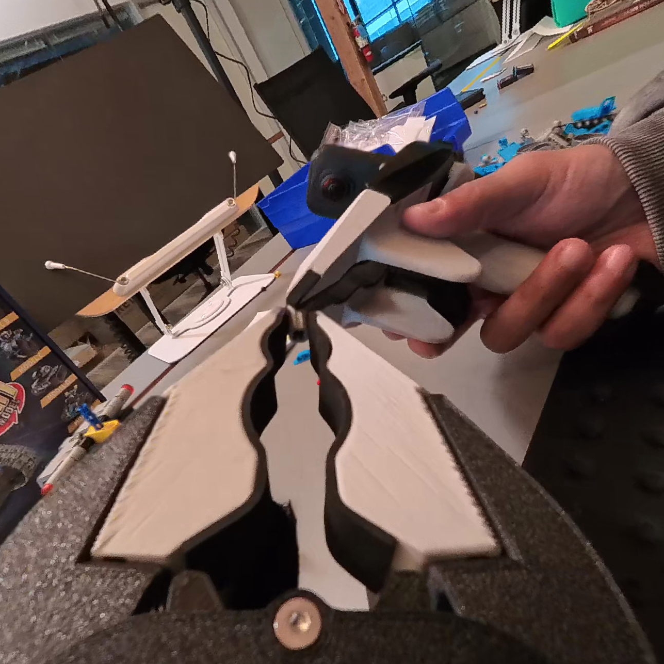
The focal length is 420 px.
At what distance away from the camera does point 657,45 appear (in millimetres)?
669

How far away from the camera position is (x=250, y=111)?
4.607 m

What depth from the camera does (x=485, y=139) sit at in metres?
0.725

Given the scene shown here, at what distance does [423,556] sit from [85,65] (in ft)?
2.450

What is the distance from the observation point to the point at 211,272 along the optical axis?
2922 mm

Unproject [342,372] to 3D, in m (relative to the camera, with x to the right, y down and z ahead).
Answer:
(0.002, 0.011, 0.103)

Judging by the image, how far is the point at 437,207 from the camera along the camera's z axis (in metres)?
0.176

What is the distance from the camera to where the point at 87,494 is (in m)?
0.068

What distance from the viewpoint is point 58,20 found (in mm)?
3458

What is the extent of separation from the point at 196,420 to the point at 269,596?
0.544 ft

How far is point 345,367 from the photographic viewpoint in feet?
0.345

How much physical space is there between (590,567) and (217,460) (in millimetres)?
62

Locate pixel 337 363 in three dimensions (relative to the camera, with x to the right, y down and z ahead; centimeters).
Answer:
(0.1, 0.9, 10.7)

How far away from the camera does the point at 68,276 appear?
1.667 ft

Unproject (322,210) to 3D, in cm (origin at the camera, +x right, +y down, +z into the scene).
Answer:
(-0.9, -8.1, 28.8)
